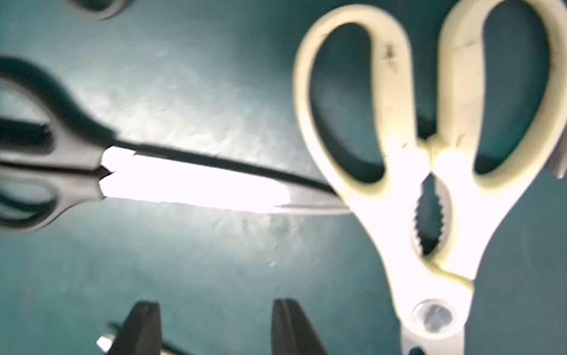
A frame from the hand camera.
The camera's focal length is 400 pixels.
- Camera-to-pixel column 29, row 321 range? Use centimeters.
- Approximately 19.4 centimetres.
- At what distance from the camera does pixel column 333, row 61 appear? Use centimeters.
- Approximately 14.3 centimetres.
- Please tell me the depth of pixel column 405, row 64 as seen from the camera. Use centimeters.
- Approximately 14.1 centimetres.
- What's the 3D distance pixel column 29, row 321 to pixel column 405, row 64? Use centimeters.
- Approximately 20.3 centimetres.
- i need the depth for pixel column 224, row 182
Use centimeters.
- Approximately 16.1 centimetres.
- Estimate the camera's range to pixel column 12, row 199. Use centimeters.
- Approximately 16.3 centimetres.
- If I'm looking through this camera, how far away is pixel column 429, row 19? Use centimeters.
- Approximately 13.8 centimetres.
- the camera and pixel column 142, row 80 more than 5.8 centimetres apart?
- Yes.
